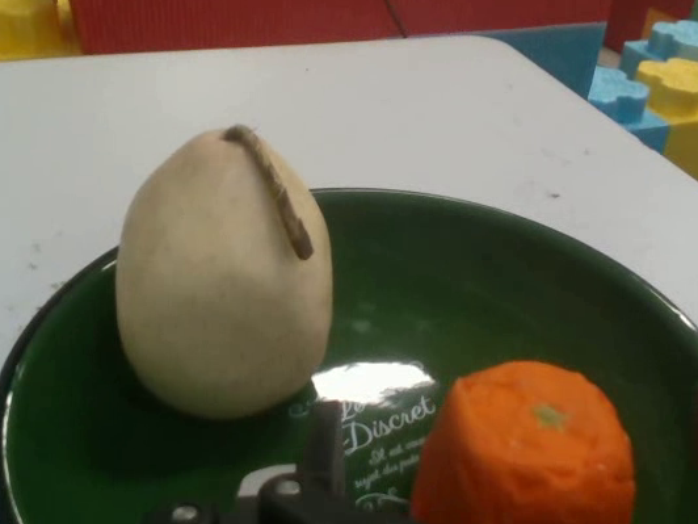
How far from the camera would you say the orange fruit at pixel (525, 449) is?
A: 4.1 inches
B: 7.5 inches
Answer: B
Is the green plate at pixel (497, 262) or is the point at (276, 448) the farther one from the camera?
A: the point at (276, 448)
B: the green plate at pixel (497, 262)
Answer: B
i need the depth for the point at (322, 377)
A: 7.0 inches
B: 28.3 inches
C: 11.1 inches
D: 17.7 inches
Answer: C
